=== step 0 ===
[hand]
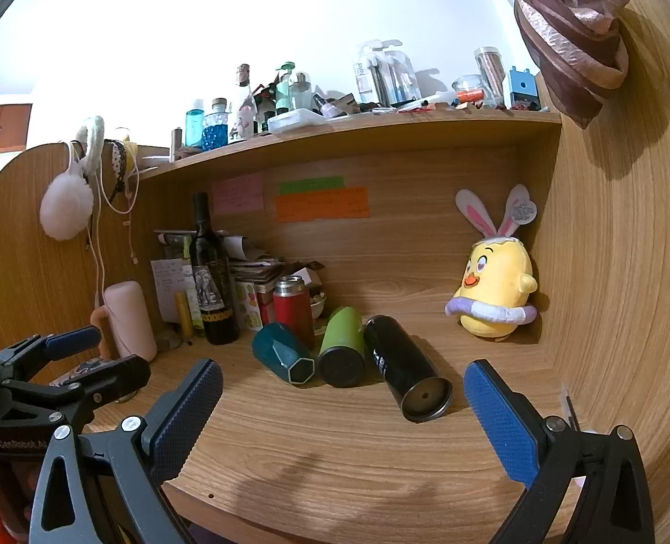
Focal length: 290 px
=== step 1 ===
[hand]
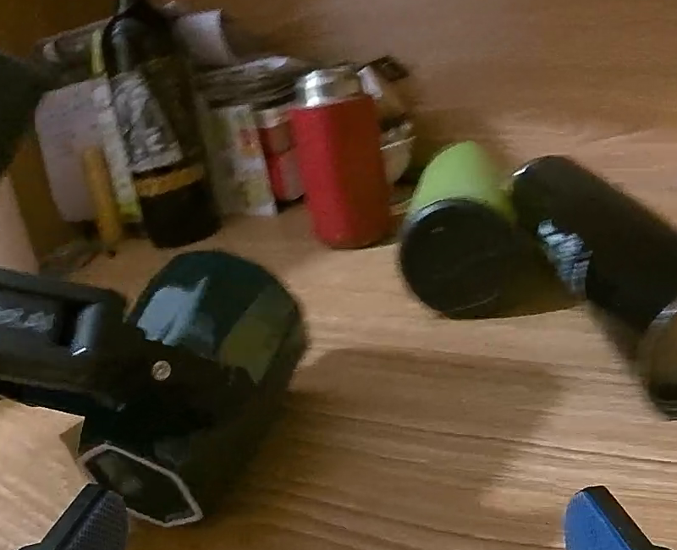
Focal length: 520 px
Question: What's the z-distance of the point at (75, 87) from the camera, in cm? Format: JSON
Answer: {"answer_cm": 45}

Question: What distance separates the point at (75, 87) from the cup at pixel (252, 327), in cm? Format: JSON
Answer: {"answer_cm": 42}

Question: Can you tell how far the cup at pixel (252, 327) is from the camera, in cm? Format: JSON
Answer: {"answer_cm": 18}

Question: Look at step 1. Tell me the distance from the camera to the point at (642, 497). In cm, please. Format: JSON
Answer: {"answer_cm": 14}

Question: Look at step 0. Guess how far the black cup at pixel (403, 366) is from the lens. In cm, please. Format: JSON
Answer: {"answer_cm": 31}

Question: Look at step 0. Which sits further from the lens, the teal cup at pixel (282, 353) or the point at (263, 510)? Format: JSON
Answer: {"answer": "teal cup at pixel (282, 353)"}

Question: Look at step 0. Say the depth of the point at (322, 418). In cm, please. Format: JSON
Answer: {"answer_cm": 31}

